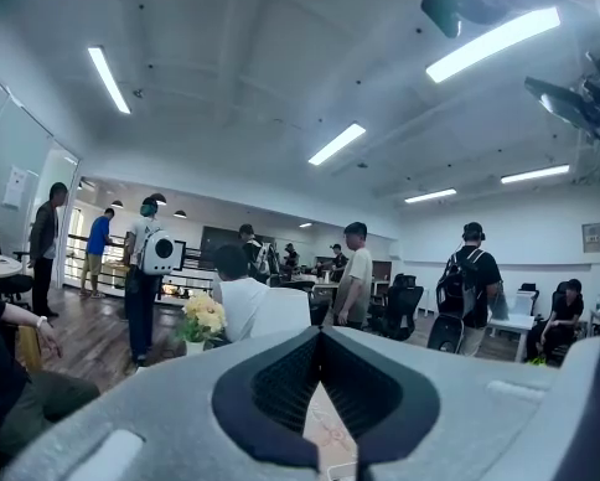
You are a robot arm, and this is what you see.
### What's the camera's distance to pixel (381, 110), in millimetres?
2394 millimetres

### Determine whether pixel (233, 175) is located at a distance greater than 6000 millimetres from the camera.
No

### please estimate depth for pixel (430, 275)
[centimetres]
431.3 centimetres

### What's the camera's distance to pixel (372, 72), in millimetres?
1812 millimetres

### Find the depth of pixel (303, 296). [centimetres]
65.7 centimetres

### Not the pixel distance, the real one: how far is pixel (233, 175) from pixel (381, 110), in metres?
2.972 metres

